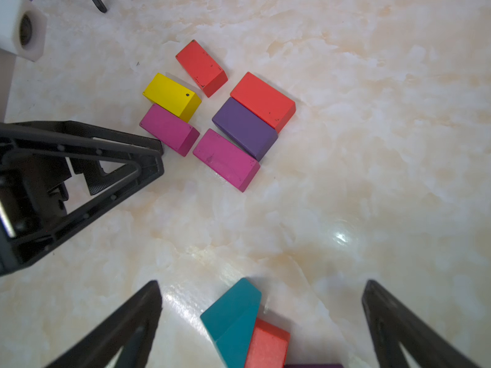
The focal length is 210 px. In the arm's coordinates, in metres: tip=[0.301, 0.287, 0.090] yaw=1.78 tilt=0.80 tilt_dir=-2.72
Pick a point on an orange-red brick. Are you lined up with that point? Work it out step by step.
Orange-red brick: pixel (267, 347)
Spot straight below the gripper: (282, 275)
Error right in the image ≈ -0.010 m
Error up in the image ≈ -0.043 m
Image right, in the arm's axes = (cos(yaw), sin(yaw)) = (cos(1.78), sin(1.78)) = (-0.208, 0.978)
Image up, in the arm's axes = (-sin(yaw), cos(yaw)) = (-0.978, -0.208)
Move = error right × image right + error up × image up = -0.010 × (-0.208, 0.978) + (-0.043) × (-0.978, -0.208) = (0.044, -0.001) m
New position = tip + move = (0.301, 0.287) + (0.044, -0.001) = (0.345, 0.286) m
Distance to move = √(0.044² + (-0.001)²) = 0.044 m
Lined up (within 0.02 m)? 0.044 ≥ 0.02, so no
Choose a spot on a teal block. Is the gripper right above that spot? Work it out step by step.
Teal block: pixel (233, 316)
Spot straight below the gripper: (282, 275)
Error right in the image ≈ -0.031 m
Error up in the image ≈ -0.023 m
Image right, in the arm's axes = (cos(yaw), sin(yaw)) = (cos(1.78), sin(1.78)) = (-0.208, 0.978)
Image up, in the arm's axes = (-sin(yaw), cos(yaw)) = (-0.978, -0.208)
Move = error right × image right + error up × image up = -0.031 × (-0.208, 0.978) + (-0.023) × (-0.978, -0.208) = (0.029, -0.026) m
New position = tip + move = (0.301, 0.287) + (0.029, -0.026) = (0.330, 0.261) m
Distance to move = √(0.029² + (-0.026)²) = 0.039 m
Lined up (within 0.02 m)? 0.039 ≥ 0.02, so no
